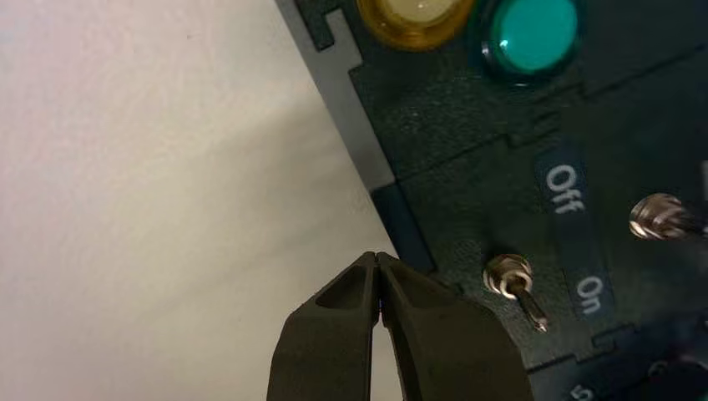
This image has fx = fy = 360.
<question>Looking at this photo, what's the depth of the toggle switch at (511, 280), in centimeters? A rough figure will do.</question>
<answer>Approximately 14 cm</answer>
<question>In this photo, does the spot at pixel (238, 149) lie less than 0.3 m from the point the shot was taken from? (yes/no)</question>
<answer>Yes</answer>
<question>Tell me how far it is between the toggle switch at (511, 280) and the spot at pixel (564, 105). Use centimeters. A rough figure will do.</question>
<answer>Approximately 6 cm</answer>
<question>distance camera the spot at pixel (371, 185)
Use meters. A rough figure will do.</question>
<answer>Approximately 0.13 m</answer>
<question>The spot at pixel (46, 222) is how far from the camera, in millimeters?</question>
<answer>Approximately 220 mm</answer>
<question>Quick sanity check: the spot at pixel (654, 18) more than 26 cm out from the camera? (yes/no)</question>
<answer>No</answer>
